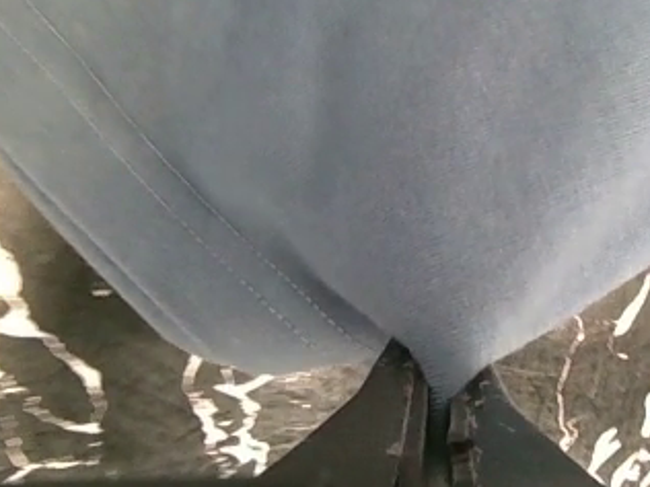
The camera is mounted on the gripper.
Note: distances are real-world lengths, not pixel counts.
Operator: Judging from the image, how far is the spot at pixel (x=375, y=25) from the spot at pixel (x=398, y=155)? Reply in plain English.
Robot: Straight-line distance, the spot at pixel (x=375, y=25) to the spot at pixel (x=398, y=155): 2.7 cm.
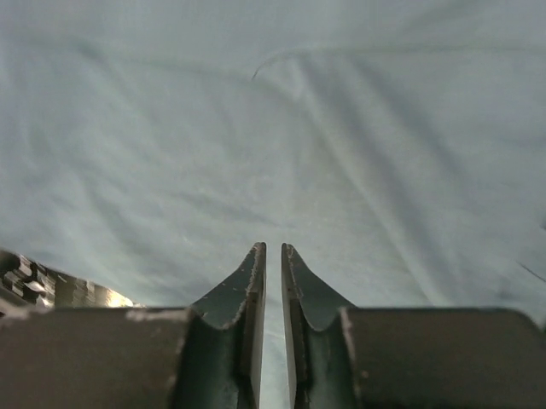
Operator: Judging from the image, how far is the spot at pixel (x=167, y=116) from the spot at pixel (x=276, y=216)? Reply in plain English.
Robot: Straight-line distance, the spot at pixel (x=167, y=116) to the spot at pixel (x=276, y=216): 11.7 cm.
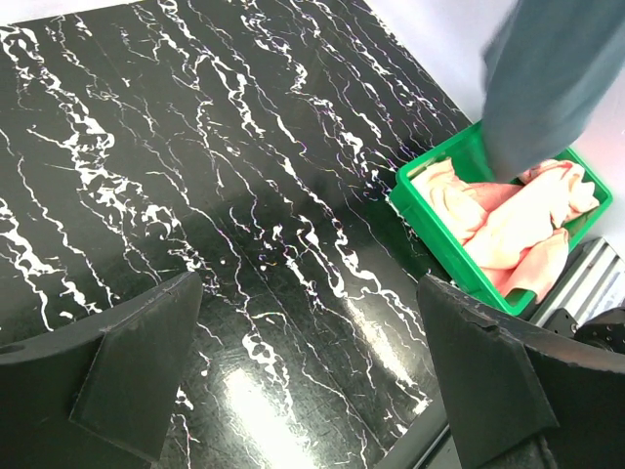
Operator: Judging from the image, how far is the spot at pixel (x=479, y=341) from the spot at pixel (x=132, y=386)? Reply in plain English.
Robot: Straight-line distance, the spot at pixel (x=479, y=341) to the spot at pixel (x=132, y=386): 9.0 cm.
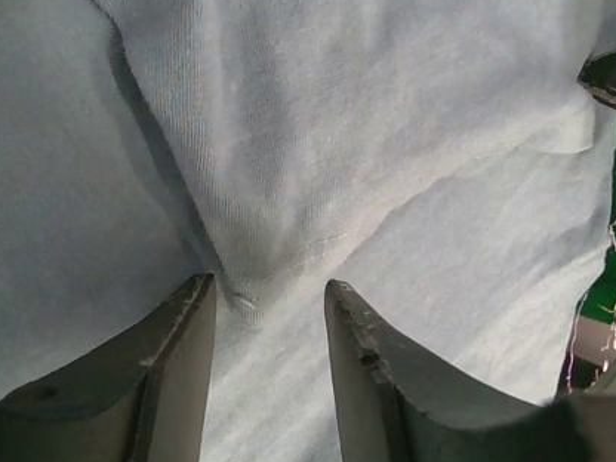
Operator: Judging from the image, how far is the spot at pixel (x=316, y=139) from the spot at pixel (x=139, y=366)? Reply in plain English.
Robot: Straight-line distance, the spot at pixel (x=316, y=139) to the spot at pixel (x=139, y=366): 8.7 cm.
